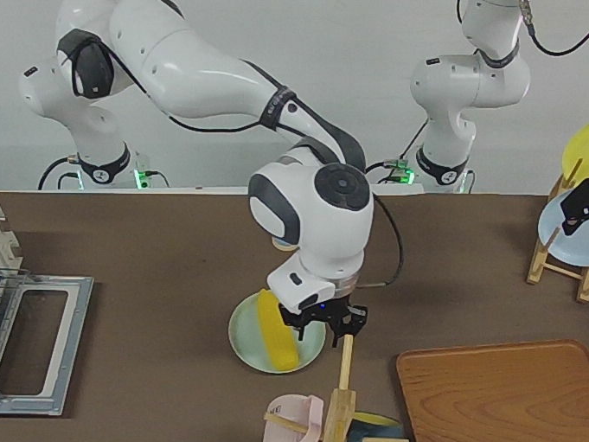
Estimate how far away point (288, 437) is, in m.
0.691
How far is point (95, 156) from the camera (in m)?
1.237
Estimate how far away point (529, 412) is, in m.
0.933
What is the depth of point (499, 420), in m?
0.921
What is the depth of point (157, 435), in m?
0.903
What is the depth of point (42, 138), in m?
1.832
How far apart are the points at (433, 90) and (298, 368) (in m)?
0.653
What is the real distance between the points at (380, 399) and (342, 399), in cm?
38.8
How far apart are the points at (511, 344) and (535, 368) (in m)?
0.060
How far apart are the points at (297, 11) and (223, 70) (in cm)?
95.1
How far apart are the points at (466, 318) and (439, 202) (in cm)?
32.4
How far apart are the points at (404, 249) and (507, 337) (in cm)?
27.8
